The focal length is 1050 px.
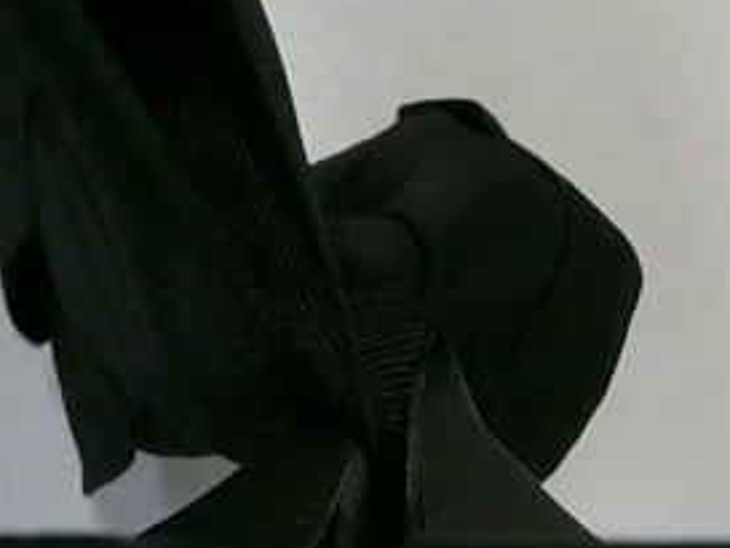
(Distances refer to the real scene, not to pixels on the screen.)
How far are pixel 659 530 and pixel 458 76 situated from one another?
0.861 feet

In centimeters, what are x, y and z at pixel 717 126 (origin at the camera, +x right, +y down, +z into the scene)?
(20.2, -8.4, 58.2)

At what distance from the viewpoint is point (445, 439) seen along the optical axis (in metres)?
0.102

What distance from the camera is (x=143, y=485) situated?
1.676 feet

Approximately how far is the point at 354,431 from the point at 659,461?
1.519 feet

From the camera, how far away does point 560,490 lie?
52.8 centimetres

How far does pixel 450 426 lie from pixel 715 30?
55.0cm

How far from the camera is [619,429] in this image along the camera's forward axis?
0.539 meters

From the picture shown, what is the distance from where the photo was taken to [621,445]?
0.537 m

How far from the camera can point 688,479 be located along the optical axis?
0.536 meters

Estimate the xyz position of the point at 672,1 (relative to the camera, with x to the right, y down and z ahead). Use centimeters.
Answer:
(18.1, -16.0, 59.7)

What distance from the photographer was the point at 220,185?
0.458 feet

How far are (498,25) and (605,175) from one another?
0.342 feet

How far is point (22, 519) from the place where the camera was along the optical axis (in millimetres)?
502

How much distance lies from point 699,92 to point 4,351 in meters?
0.396

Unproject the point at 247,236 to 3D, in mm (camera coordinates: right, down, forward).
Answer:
(-15, -5, 137)

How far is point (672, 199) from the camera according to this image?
57.0cm
